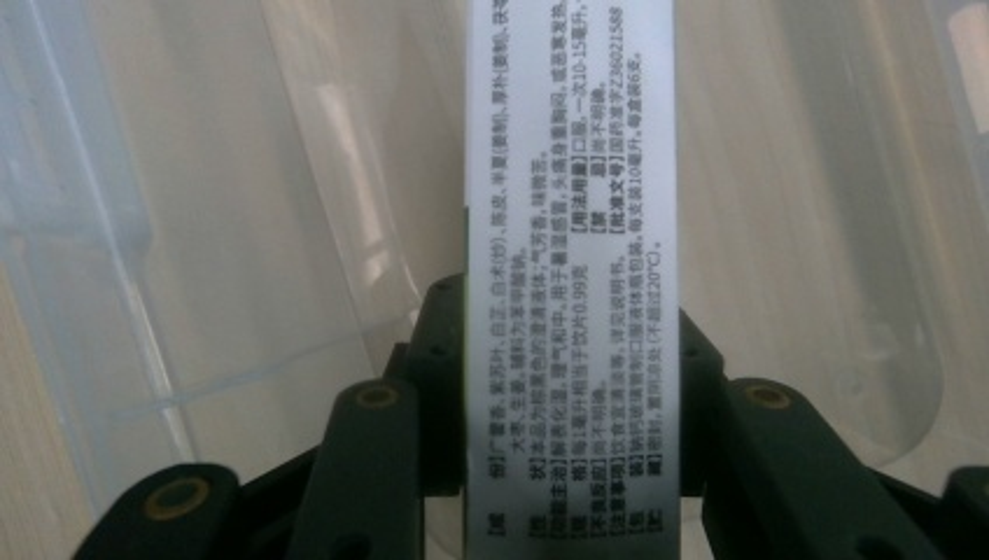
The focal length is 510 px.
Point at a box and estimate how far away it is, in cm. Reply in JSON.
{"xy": [570, 281], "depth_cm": 6.9}
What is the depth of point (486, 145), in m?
0.069
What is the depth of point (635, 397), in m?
0.071
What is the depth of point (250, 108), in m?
0.164
